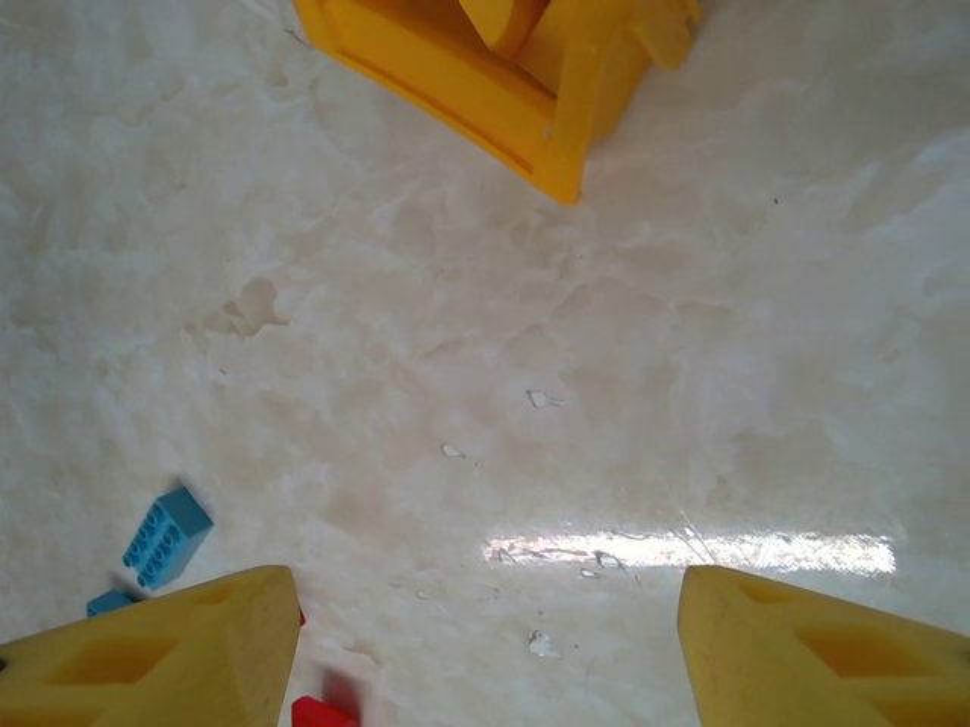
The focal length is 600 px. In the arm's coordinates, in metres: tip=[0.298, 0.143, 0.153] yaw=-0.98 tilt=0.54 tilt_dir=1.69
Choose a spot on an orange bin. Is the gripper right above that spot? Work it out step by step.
Orange bin: pixel (440, 76)
Where the gripper would land: (673, 391)
Gap right in the image ≈ -0.070 m
Gap up in the image ≈ 0.106 m
Image right, in the arm's axes = (cos(yaw), sin(yaw)) = (cos(-0.98), sin(-0.98)) = (0.557, -0.830)
Image up, in the arm's axes = (-sin(yaw), cos(yaw)) = (0.830, 0.557)
Move = gap right × image right + gap up × image up = -0.070 × (0.557, -0.830) + 0.106 × (0.830, 0.557) = (0.049, 0.117) m
Target = tip + move = (0.298, 0.143) + (0.049, 0.117) = (0.347, 0.260) m
Length of the move = √(0.049² + 0.117²) = 0.127 m
Lined up (within 0.02 m)? 0.127 ≥ 0.02, so no
